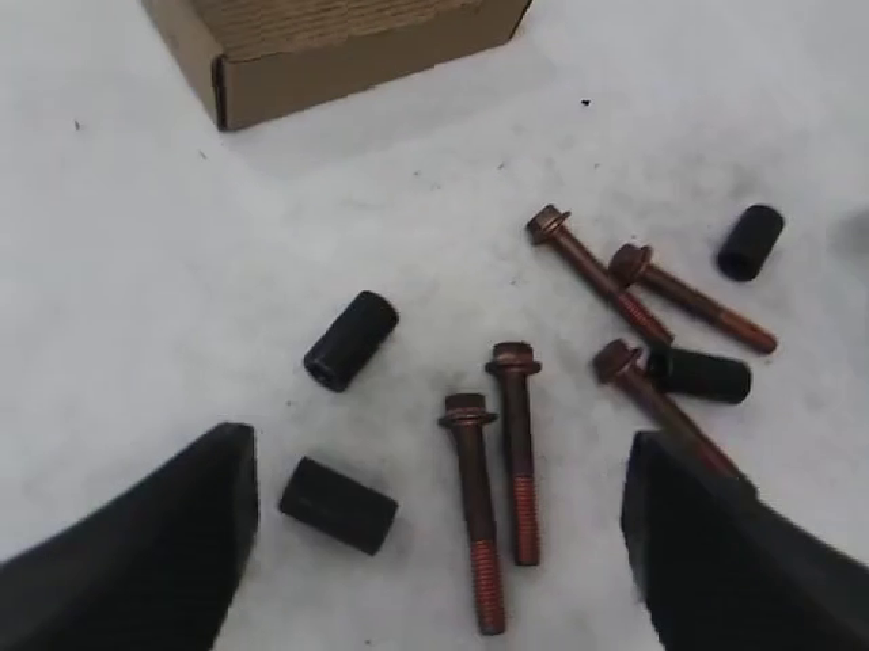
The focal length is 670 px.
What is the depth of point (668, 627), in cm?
10.1
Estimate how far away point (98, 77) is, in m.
0.260
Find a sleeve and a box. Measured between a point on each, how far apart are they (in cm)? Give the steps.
Sleeve: pixel (341, 506), depth: about 20.6 cm
Box: pixel (341, 56), depth: about 26.0 cm
Offset across the image: about 15.8 cm
Depth offset = 26.0 - 20.6 = 5.4 cm
Total distance = sqrt(offset across the image^2 + depth offset^2) = sqrt(15.8^2 + 5.4^2) = 16.7 cm
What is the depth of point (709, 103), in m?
0.339
